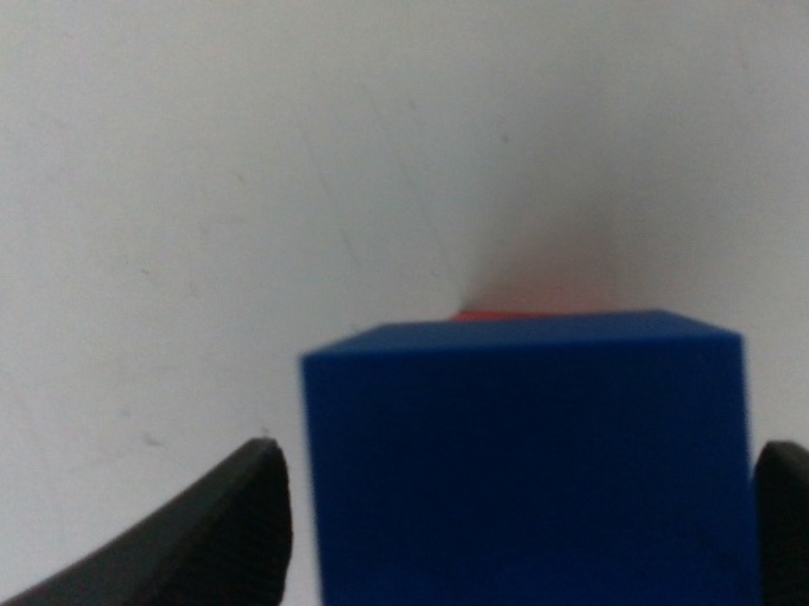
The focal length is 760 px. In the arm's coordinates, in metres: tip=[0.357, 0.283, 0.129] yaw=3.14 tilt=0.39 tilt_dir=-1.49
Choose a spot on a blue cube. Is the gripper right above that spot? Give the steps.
Blue cube: pixel (531, 455)
Spot straight below the gripper: (506, 512)
Gap right in the picture ~ 0.004 m
Gap up in the picture ~ 0.009 m
Picture right, in the arm's axes = (cos(yaw), sin(yaw)) = (cos(3.14), sin(3.14)) = (-1.000, 0.002)
Picture up, in the arm's axes = (-sin(yaw), cos(yaw)) = (-0.002, -1.000)
Move = gap right * picture right + gap up * picture up = 0.004 * (-1.000, 0.002) + 0.009 * (-0.002, -1.000) = (-0.004, -0.009) m
New position = tip + move = (0.357, 0.283) + (-0.004, -0.009) = (0.353, 0.274) m
Length of the move = sqrt((-0.004)**2 + (-0.009)**2) = 0.010 m
Lined up (within 0.02 m)? 0.010 < 0.02, so yes
